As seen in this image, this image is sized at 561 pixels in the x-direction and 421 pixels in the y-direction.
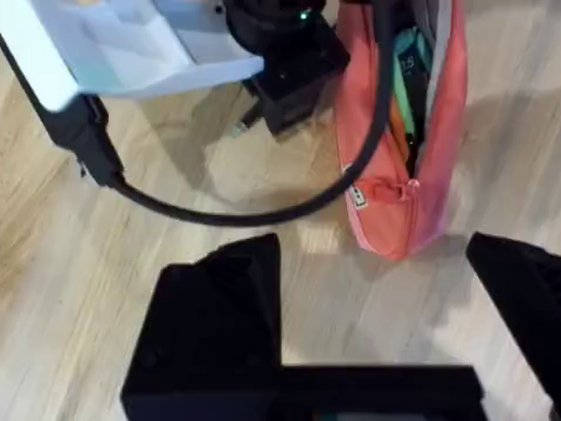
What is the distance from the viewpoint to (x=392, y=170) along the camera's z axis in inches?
12.14

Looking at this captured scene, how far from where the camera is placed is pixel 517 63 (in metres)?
0.385

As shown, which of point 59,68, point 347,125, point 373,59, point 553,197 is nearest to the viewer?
point 59,68

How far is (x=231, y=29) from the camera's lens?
0.835ft

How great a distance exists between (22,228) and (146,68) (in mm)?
291

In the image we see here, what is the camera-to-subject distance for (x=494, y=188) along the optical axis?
1.244 feet

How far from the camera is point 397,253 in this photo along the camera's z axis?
1.088 feet

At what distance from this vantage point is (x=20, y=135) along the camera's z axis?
1.420 feet

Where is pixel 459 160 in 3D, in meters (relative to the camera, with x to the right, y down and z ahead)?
(0.161, -0.045, 0.384)

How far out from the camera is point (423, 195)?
30.9cm

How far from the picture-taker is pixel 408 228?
313 mm

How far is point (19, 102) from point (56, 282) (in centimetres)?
18.8

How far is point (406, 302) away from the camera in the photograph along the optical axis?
380 millimetres

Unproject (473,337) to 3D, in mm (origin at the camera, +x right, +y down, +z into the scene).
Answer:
(169, 111, 372)

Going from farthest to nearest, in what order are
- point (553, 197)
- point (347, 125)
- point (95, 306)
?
point (95, 306)
point (553, 197)
point (347, 125)

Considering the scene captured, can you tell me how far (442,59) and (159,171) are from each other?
267 mm

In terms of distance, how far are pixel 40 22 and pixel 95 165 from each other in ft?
0.231

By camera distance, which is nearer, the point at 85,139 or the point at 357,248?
the point at 85,139

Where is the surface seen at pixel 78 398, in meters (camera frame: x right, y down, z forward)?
(-0.194, 0.180, 0.406)

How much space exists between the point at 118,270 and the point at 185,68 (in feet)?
0.825

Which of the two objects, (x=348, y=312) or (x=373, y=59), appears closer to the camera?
(x=373, y=59)

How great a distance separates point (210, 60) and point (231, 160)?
0.173m

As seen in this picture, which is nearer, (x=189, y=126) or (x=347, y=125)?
(x=347, y=125)
